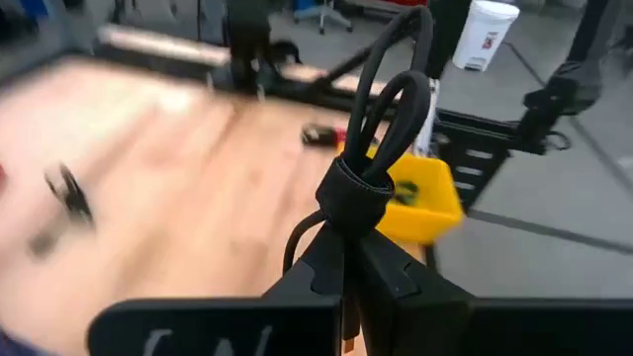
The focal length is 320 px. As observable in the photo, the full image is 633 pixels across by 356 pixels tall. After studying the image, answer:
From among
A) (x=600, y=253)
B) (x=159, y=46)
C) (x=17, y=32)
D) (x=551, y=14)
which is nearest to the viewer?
(x=159, y=46)

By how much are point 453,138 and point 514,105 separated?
268.2 centimetres

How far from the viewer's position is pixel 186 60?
722mm

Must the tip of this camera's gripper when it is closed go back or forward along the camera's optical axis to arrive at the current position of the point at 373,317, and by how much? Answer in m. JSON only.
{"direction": "back", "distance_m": 0.035}

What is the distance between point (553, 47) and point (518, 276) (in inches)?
151.85

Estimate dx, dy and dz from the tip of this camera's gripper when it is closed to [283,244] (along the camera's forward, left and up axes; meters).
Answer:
(0.302, 0.056, -0.063)

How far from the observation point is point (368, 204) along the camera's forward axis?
0.293 ft

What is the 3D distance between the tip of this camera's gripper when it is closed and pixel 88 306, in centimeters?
33.8

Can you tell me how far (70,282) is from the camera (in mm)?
334

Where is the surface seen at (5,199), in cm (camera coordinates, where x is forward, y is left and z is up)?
(39.7, 39.2, -2.3)

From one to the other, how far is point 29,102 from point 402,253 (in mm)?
717

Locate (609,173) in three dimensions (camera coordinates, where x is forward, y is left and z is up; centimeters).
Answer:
(215.3, -197.5, 5.0)

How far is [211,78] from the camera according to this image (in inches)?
26.13

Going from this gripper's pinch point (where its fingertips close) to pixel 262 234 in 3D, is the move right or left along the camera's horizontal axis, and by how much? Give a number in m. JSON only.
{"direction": "left", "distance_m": 0.084}

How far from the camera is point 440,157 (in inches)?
26.69

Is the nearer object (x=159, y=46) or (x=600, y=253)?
(x=159, y=46)

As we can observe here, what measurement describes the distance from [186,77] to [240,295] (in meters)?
0.51

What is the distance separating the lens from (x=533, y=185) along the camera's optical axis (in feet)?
6.28

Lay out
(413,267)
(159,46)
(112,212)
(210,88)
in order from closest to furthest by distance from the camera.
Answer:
1. (413,267)
2. (112,212)
3. (210,88)
4. (159,46)

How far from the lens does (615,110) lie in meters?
3.08

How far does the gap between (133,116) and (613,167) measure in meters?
2.91

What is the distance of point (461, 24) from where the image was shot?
536 mm

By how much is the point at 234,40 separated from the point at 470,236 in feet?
4.52

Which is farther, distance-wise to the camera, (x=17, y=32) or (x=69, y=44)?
(x=17, y=32)

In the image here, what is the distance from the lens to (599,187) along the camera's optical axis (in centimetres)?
200.8

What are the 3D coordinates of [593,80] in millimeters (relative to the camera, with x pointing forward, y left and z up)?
(543, -471, 172)

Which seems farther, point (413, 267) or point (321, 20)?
point (321, 20)
